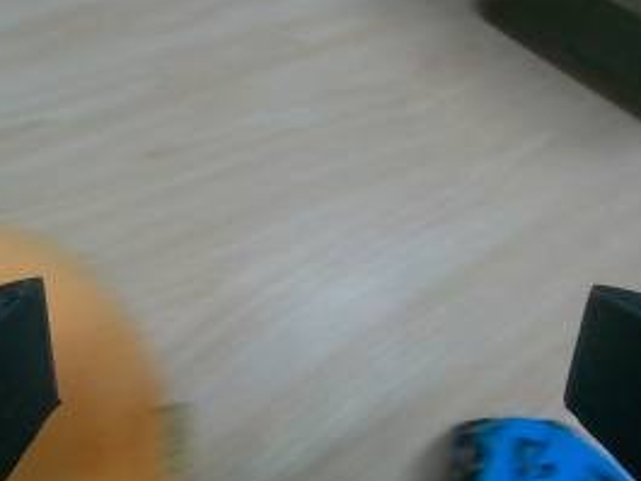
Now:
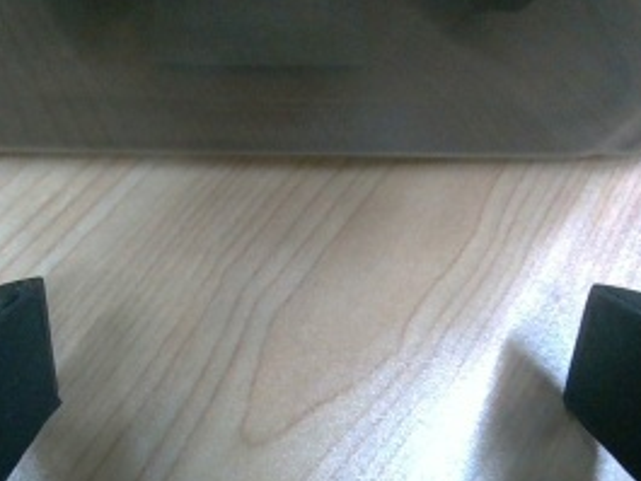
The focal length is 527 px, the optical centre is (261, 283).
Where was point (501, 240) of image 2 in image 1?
out of view
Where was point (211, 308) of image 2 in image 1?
out of view
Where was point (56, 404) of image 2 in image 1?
on the gripper
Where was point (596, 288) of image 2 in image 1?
on the gripper
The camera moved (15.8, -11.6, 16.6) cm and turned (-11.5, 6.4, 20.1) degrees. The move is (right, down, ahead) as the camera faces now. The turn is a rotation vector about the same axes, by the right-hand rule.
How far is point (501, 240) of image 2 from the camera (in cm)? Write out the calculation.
Match in image 1: out of view, so can't triangulate
Depth ≈ 11.0 cm
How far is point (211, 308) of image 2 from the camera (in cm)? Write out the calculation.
Match in image 1: out of view, so can't triangulate
Depth ≈ 10.4 cm
